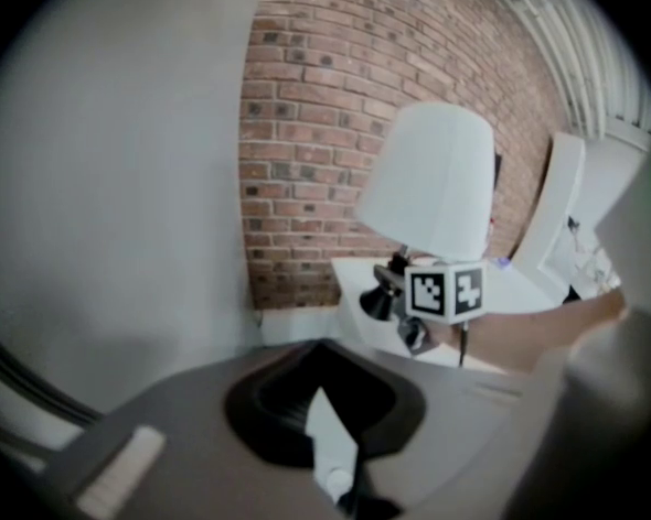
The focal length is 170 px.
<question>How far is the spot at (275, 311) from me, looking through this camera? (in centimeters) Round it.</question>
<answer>78 cm</answer>
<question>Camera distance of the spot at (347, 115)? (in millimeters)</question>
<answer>392 mm</answer>
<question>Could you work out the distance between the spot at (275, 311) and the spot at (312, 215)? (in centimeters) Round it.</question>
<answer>51 cm</answer>
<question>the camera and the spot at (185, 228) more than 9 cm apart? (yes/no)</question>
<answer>yes</answer>
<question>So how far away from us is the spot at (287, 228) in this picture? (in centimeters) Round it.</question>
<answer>55 cm</answer>
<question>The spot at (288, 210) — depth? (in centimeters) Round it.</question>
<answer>52 cm</answer>
